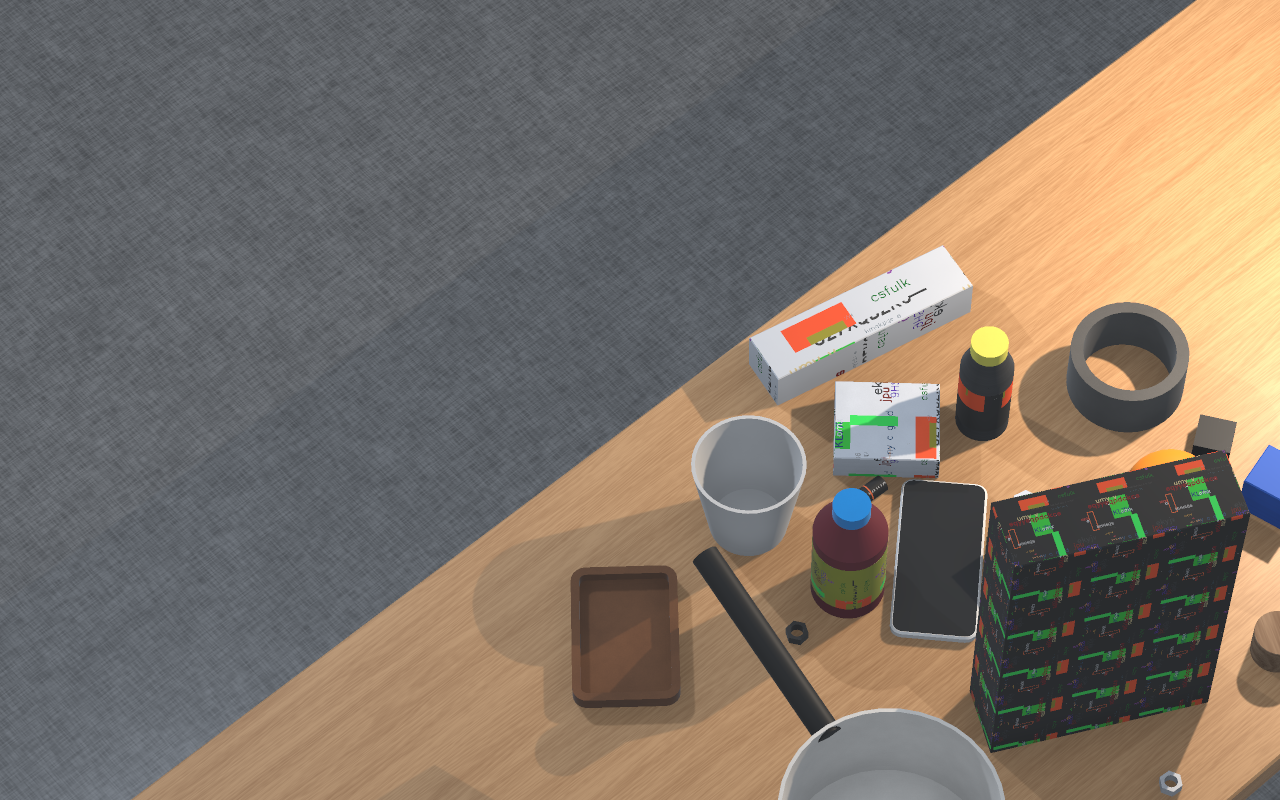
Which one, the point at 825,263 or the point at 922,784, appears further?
the point at 825,263

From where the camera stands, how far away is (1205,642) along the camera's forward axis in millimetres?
2923

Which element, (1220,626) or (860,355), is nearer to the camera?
(1220,626)

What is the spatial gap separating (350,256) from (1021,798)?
1602 mm

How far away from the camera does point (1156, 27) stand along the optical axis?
14.843 ft

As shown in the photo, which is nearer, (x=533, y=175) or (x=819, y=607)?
(x=819, y=607)

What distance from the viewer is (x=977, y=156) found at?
4.428 meters

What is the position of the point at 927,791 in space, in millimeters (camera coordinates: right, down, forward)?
(222, 302, 2971)

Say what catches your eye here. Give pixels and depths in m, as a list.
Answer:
- cup [748,482]: 3.115 m
- phone [938,561]: 3.076 m

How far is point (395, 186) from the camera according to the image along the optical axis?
4.421m

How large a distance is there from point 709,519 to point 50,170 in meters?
1.603

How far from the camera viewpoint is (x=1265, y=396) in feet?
10.380

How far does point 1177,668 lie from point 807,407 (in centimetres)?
40.3

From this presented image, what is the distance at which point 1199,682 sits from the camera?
2.978m

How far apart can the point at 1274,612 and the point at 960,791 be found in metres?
0.292

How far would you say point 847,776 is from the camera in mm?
2979

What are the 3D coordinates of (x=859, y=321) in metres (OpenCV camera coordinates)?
(0.180, -0.065, 3.162)

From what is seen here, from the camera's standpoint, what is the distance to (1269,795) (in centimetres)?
398.3
